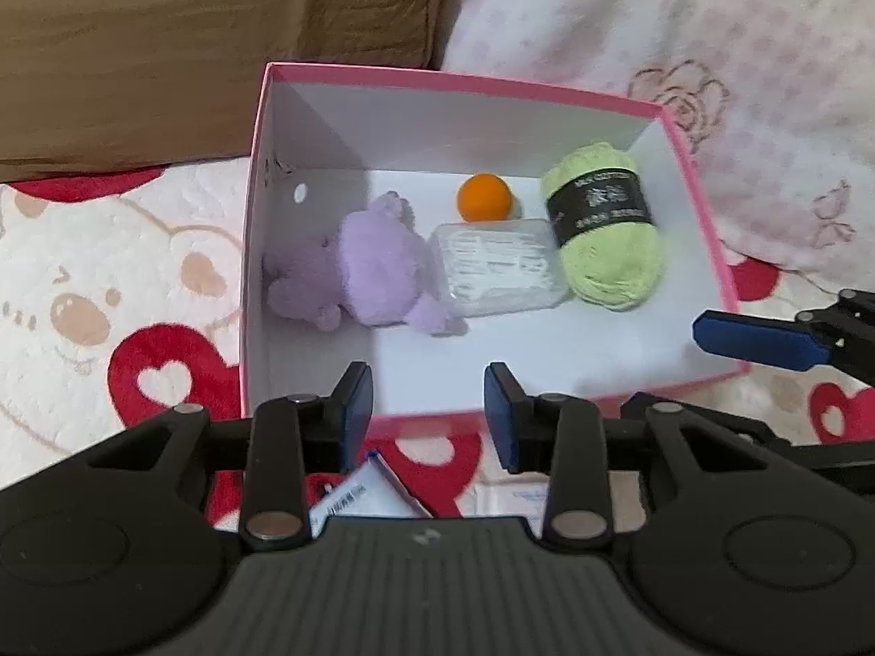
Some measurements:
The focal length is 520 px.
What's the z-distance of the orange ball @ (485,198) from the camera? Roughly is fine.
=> 36 centimeters or so.
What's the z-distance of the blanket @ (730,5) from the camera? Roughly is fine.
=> 31 centimeters or so.
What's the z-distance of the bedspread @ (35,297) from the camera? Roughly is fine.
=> 29 centimeters or so.
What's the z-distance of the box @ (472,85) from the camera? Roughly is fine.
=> 32 centimeters or so.
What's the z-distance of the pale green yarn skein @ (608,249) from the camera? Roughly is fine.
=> 33 centimeters or so.
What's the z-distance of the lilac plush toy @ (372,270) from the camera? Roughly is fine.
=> 32 centimeters or so.
